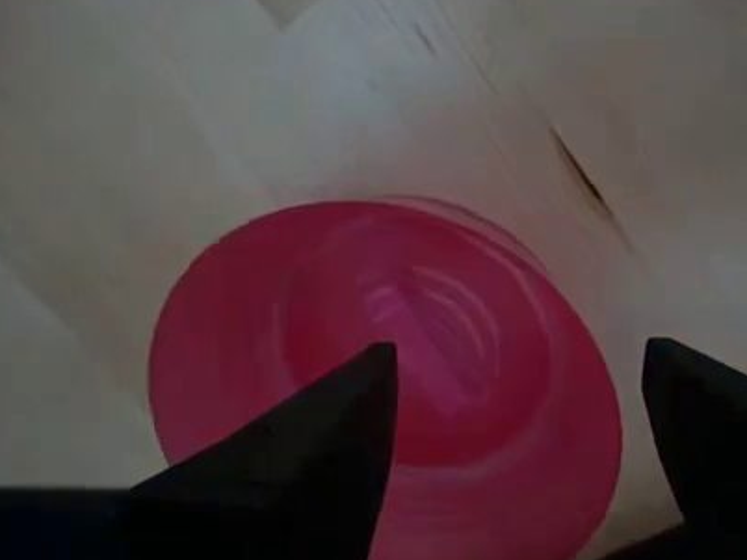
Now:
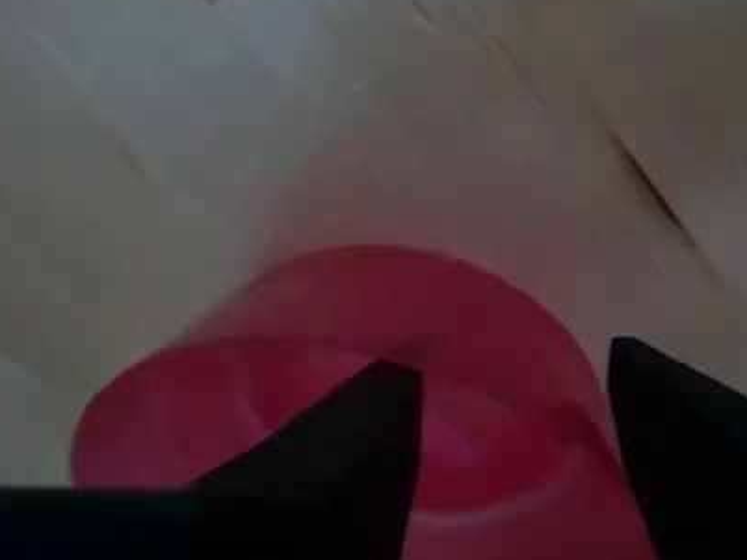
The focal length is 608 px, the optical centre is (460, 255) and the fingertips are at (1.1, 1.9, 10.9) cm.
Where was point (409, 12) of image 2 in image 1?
[413, 35]
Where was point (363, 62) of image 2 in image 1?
[380, 71]
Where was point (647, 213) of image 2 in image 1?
[576, 188]
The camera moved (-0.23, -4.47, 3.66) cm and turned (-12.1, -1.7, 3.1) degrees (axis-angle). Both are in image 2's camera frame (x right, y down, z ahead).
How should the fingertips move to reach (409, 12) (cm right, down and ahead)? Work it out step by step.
In image 1: (413, 35)
Lens distortion: small
With the camera's turn undone = (413, 35) rotated by (12.1, 1.7, -3.1) degrees = (410, -121)
Disparity in y = -121 - 12 = -133 px
Pixels from centre = -121 - 255 = -376 px
Depth = (focal length * move down - pixels from centre * move ahead) / disparity = (608 * (-4.47) - (-376) * 3.66) / (-133) = (-2717.76 - (-1376.16)) / (-133) = -1341.6 / (-133) = 10.1 cm
Right of the camera = (x - centre x) * depth / focal length = (409 - 460) * 10.1 / 608 = -0.8 cm
Down from the camera = (y - centre y) * depth / focal length = (12 - 255) * 10.1 / 608 = -4.0 cm
From the fingertips = (right, down, depth) - fingertips = (-0.8, -4.0, 10.1) - (1.1, 1.9, 10.9) = (-1.9, -5.9, -0.8) cm
Is that point where the fingertips would close? no
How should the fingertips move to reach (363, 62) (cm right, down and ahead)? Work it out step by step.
In image 1: (380, 71)
Lens distortion: small
With the camera's turn undone = (380, 71) rotated by (12.1, 1.7, -3.1) degrees = (377, -75)
Disparity in y = -75 - 62 = -137 px
Pixels from centre = -75 - 255 = -330 px
Depth = (focal length * move down - pixels from centre * move ahead) / disparity = (608 * (-4.47) - (-330) * 3.66) / (-137) = (-2717.76 - (-1207.8)) / (-137) = -1509.96 / (-137) = 11.0 cm
Right of the camera = (x - centre x) * depth / focal length = (363 - 460) * 11.0 / 608 = -1.8 cm
Down from the camera = (y - centre y) * depth / focal length = (62 - 255) * 11.0 / 608 = -3.5 cm
From the fingertips = (right, down, depth) - fingertips = (-1.8, -3.5, 11.0) - (1.1, 1.9, 10.9) = (-2.9, -5.4, 0.1) cm
Is that point where the fingertips would close? no
